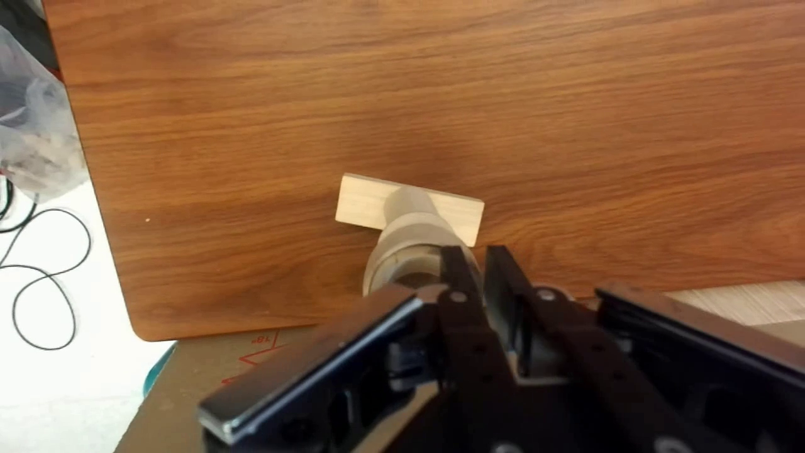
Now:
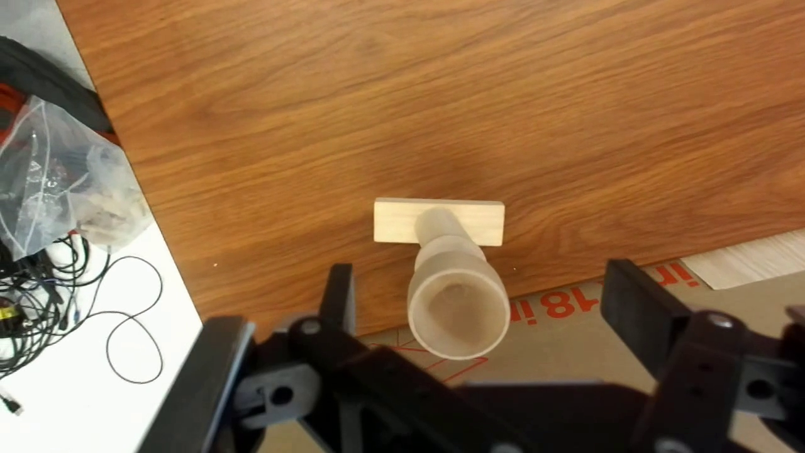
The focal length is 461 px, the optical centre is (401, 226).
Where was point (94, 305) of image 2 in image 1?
[8, 256]
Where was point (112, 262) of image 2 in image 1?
[37, 212]
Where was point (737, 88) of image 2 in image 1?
[734, 127]
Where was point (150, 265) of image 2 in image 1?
[80, 223]
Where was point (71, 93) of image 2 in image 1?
[23, 20]
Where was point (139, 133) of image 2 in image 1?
[82, 51]
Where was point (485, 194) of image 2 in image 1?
[463, 191]
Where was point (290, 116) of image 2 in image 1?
[264, 65]
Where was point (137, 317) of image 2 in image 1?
[55, 277]
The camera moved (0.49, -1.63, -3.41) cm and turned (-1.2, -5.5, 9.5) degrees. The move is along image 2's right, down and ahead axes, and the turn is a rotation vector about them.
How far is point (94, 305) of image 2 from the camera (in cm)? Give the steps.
Match in image 1: (8, 256)
Lens distortion: small
With the camera's turn undone = (8, 256) rotated by (1.2, 5.5, -9.5) degrees = (88, 301)
Shift in x = 88 - 94 = -6 px, too small to triangulate
Depth ≈ 122.0 cm
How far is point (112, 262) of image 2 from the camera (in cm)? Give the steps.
Match in image 1: (37, 212)
Lens distortion: small
With the camera's turn undone = (37, 212) rotated by (1.2, 5.5, -9.5) degrees = (106, 256)
Shift in x = 106 - 112 = -6 px, too small to triangulate
Depth ≈ 118.3 cm
